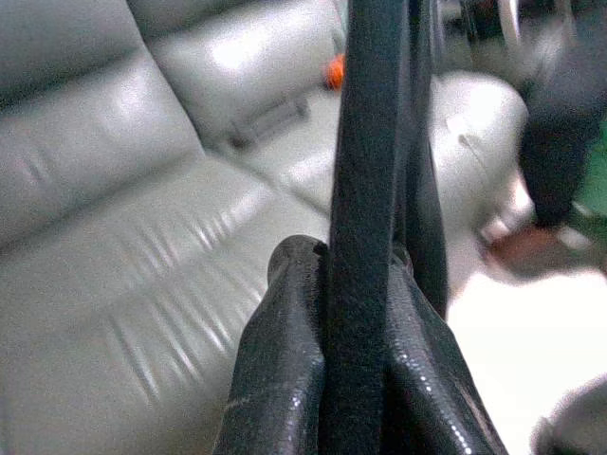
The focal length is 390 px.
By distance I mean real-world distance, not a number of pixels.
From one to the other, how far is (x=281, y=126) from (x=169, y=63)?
0.978ft

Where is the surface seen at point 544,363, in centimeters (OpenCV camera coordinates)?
(54.0, 31.0, 86.5)

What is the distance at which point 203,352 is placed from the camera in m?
0.53

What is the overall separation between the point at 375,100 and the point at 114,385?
21.95 inches

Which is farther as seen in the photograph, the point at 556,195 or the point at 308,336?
the point at 556,195

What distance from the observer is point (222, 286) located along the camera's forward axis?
0.59 metres

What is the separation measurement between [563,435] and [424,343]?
0.50 m

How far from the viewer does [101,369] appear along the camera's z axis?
51.6 centimetres

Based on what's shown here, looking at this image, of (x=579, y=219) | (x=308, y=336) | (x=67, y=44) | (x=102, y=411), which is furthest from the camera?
(x=579, y=219)

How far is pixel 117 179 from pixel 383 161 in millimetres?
881

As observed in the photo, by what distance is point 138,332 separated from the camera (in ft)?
1.81

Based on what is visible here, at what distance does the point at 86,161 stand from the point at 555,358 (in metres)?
1.12

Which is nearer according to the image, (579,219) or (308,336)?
(308,336)

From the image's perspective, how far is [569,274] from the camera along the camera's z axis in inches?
40.23

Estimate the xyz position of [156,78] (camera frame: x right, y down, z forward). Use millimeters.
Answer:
(-352, -347, 884)

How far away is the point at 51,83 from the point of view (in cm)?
81.1

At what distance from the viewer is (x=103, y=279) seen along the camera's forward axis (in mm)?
651

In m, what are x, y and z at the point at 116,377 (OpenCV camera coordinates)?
(-0.254, 0.200, 0.505)

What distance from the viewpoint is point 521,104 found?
34.68 inches

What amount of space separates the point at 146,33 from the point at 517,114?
873 millimetres

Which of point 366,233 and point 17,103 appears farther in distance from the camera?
point 17,103

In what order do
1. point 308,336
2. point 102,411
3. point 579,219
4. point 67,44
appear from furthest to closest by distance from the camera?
point 579,219, point 67,44, point 102,411, point 308,336

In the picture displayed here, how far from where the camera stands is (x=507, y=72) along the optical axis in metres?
0.90
